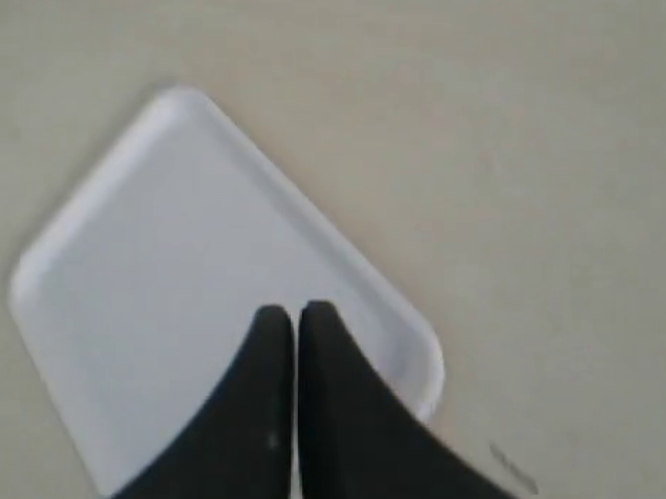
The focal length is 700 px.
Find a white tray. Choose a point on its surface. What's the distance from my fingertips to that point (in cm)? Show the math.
Where the fingertips would meet: pixel (289, 355), depth ≈ 12.0 cm
White tray: pixel (141, 288), depth ≈ 41.4 cm
Forward = object depth - fingertip depth = 41.4 - 12.0 = 29.4 cm
Right of the fingertips ≈ -8.8 cm
Down from the fingertips ≈ 3.9 cm
Distance = sqrt(forward^2 + right^2 + down^2) = sqrt(29.4^2 + (-8.8)^2 + 3.9^2) = 30.9 cm
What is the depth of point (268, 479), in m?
0.07
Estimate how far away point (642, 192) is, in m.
0.29
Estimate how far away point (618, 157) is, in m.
0.30
